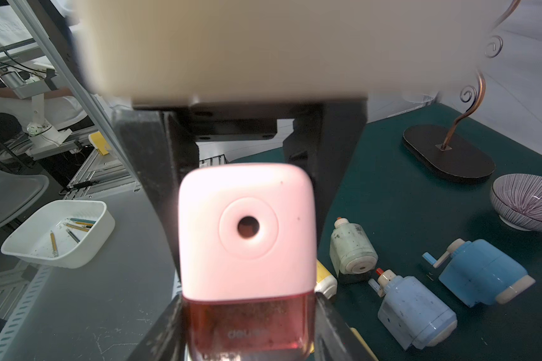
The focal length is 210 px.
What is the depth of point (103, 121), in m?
0.613
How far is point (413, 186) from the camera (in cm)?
50.8
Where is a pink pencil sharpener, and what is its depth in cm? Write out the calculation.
Pixel: (246, 206)
Edges: (181, 270), (315, 265)
Span in pixels = √((315 − 181)² + (270 − 265)²) = 134 px
True span ≈ 4.9 cm
Distance from the camera = focal length × true span / span in pixels = 210 × 4.9 / 134 = 7.7 cm
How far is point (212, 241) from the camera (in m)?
0.073
